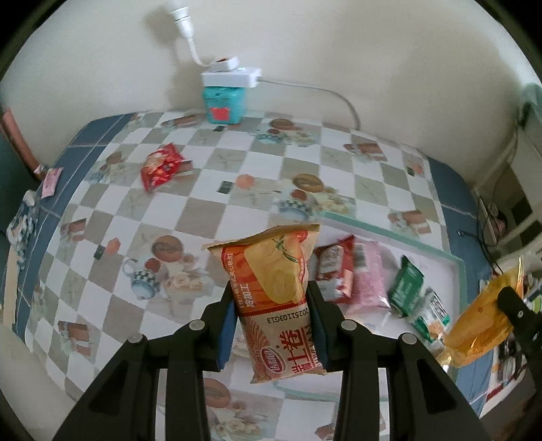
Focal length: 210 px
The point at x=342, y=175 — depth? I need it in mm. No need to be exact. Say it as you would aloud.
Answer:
three hundred fifty millimetres
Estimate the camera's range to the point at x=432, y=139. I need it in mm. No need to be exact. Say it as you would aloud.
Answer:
three hundred seventy-five millimetres
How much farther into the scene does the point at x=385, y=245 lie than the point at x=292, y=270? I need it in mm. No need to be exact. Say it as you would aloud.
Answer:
one hundred ninety-two millimetres
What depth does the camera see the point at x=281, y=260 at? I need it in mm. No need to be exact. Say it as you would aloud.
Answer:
ninety-five millimetres
